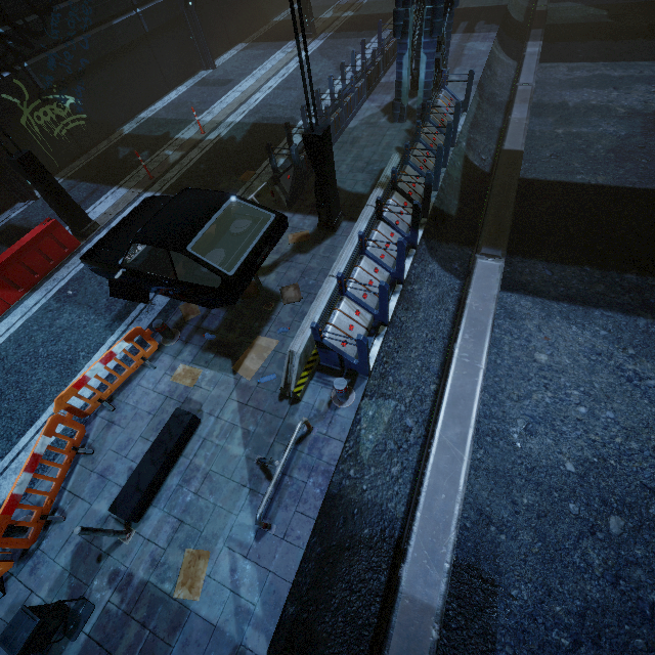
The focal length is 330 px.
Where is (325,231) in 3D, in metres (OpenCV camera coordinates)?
(-0.04, -2.60, 8.88)

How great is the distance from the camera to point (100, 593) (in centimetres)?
487

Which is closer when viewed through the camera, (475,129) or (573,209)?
(573,209)

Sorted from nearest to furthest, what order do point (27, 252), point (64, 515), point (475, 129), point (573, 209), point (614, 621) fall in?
point (614, 621) < point (64, 515) < point (27, 252) < point (573, 209) < point (475, 129)

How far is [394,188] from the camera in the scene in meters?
8.26

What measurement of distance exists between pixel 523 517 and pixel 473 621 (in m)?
1.78

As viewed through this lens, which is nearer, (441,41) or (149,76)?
(441,41)

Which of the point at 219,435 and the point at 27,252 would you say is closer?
the point at 219,435

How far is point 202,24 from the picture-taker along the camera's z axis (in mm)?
17656

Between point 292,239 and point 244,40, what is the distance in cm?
1985

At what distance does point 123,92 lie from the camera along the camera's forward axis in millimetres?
14867

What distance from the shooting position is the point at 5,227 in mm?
11328

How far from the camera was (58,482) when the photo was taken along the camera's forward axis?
18.6ft

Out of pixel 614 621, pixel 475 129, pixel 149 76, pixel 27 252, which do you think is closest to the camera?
pixel 614 621

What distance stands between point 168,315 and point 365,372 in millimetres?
5018

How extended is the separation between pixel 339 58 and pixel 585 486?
1970 cm

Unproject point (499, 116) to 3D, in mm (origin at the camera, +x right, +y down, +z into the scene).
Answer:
(6854, -8399, 13016)

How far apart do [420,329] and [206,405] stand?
194 inches

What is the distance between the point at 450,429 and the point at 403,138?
976cm

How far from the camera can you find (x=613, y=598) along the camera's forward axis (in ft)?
16.0

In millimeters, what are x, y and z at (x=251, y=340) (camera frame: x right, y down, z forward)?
(-1664, 279, 7148)

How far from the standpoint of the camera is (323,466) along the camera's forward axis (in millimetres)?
5461

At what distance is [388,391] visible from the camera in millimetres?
6668
